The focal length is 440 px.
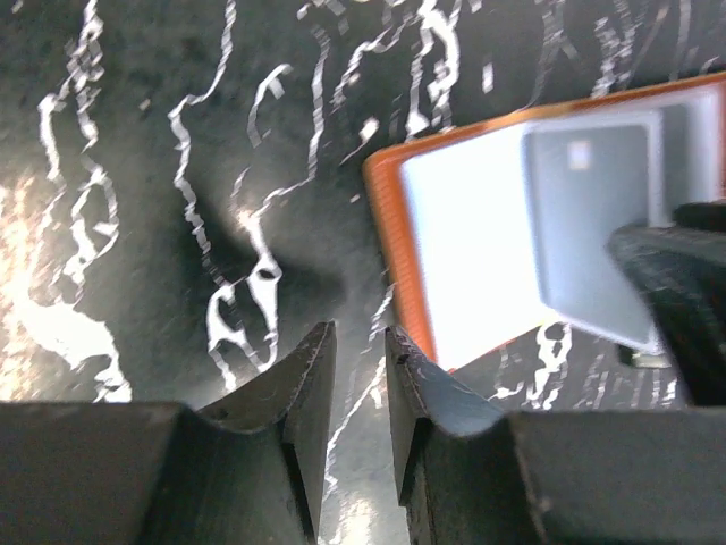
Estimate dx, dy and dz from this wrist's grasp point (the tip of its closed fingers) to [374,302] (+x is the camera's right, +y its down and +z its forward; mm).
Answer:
(6, -9, 33)

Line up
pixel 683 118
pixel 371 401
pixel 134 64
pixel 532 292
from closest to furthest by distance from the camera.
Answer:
1. pixel 134 64
2. pixel 683 118
3. pixel 371 401
4. pixel 532 292

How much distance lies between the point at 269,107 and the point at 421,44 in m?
0.065

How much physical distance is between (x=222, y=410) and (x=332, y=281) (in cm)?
10.1

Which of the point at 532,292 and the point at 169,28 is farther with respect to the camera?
the point at 532,292

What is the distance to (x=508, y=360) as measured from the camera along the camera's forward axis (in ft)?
0.736

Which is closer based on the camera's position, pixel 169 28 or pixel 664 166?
pixel 169 28

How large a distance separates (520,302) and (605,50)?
12.7 cm

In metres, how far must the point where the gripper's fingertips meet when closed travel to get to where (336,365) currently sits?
0.037

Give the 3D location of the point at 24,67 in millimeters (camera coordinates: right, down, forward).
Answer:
(-93, -57, 119)

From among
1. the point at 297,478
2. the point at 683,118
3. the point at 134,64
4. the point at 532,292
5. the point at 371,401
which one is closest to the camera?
the point at 297,478

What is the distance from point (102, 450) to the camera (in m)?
0.032

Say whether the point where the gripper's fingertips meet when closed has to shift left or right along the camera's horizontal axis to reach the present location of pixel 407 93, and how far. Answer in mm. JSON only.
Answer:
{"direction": "right", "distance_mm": 19}

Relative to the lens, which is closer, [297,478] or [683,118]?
[297,478]

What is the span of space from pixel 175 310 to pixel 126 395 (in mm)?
33

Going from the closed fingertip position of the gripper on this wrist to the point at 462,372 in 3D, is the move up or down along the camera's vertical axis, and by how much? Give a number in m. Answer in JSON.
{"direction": "down", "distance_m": 0.027}

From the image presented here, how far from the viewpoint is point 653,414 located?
0.111 feet

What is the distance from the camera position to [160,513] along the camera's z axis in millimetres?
35

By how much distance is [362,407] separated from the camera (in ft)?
0.627

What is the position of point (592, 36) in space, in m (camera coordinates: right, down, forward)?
(0.106, -0.112, 0.204)

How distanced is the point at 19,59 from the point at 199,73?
4.6 centimetres

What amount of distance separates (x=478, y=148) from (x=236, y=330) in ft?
0.400

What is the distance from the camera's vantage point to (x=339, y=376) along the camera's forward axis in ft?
0.600

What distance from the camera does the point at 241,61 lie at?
0.142 metres

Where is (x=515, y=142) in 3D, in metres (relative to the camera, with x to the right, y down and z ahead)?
(0.066, -0.059, 0.193)

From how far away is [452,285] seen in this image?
0.194m

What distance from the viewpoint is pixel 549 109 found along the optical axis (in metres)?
0.202
